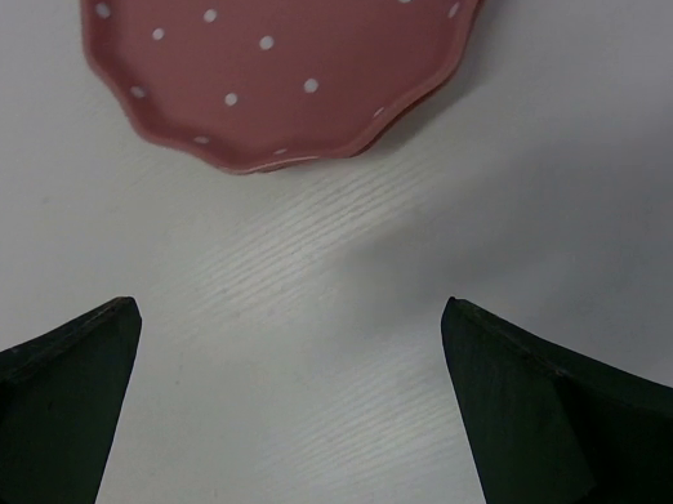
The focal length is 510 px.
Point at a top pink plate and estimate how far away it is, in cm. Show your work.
Location: (255, 50)
Opposite edges: (87, 52), (462, 52)
Span in the image = 462 - 87 = 375 px
True span: about 17.4 cm
Distance from the camera = focal length * true span / span in the image = 510 * 17.4 / 375 = 23.7 cm
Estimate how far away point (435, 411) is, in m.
0.251
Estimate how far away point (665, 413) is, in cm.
6.4
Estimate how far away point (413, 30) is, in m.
0.219
